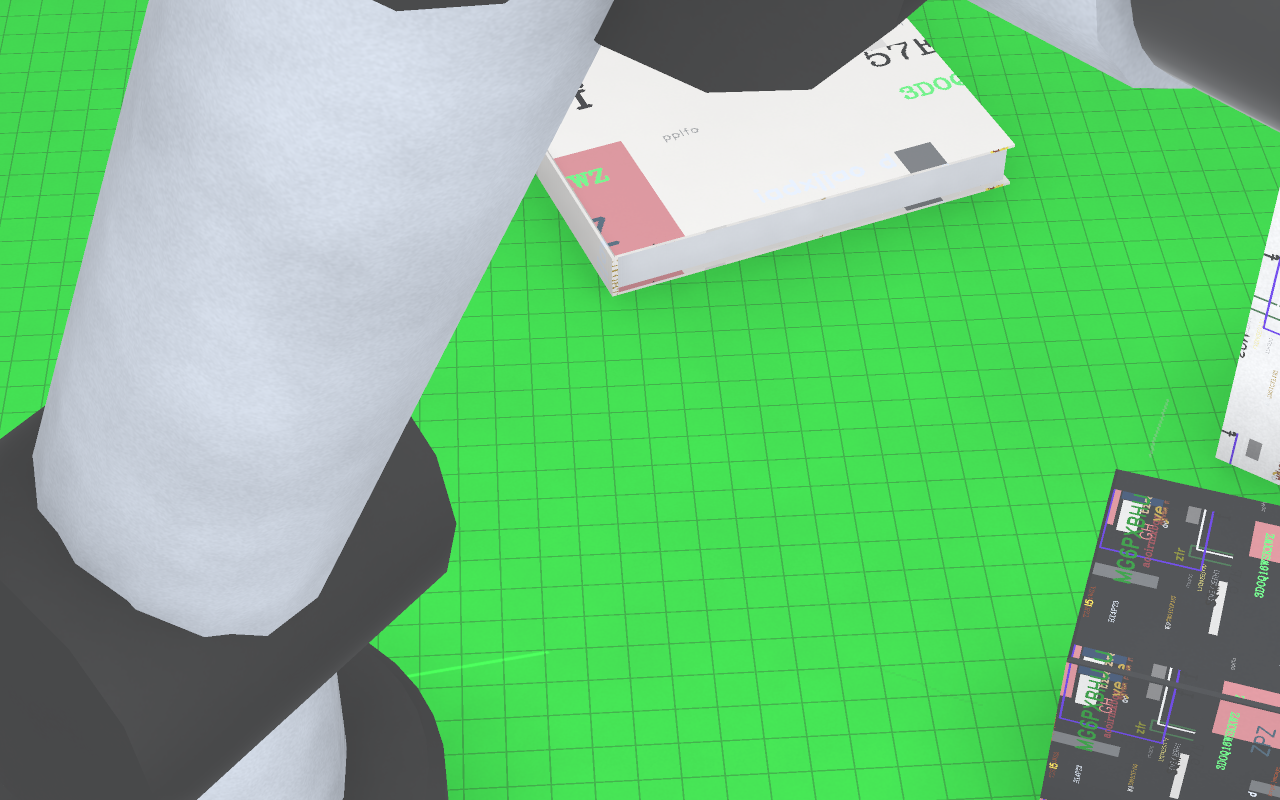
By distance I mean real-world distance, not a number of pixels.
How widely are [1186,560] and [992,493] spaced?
0.125 meters

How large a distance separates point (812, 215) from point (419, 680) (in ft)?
0.699

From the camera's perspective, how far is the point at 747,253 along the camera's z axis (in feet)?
2.517

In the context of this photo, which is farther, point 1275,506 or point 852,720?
point 852,720

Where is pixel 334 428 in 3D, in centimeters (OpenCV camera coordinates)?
(-5.2, 0.5, 41.8)

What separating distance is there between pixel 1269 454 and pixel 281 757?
306 mm

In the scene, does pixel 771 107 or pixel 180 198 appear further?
pixel 771 107

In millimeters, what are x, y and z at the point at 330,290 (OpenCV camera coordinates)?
(-48, -17, 376)

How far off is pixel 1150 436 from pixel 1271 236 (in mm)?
87

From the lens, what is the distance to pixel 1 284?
75.8 centimetres

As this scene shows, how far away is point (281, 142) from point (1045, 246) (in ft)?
1.509

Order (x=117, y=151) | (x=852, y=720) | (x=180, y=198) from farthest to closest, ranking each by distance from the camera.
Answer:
(x=852, y=720), (x=117, y=151), (x=180, y=198)

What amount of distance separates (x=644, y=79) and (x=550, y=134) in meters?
0.445

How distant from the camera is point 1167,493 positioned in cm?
58.9

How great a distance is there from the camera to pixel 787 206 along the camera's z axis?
2.493ft

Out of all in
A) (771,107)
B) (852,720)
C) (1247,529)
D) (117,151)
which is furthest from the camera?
(771,107)

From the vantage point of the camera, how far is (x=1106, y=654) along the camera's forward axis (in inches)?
21.79

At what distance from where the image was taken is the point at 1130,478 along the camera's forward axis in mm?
593

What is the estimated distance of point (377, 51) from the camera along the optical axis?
0.327m

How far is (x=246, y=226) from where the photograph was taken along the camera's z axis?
0.367 metres

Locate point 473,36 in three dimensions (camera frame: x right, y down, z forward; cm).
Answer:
(-2.2, -4.8, 32.4)

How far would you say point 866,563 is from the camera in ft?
2.217

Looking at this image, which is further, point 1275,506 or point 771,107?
point 771,107
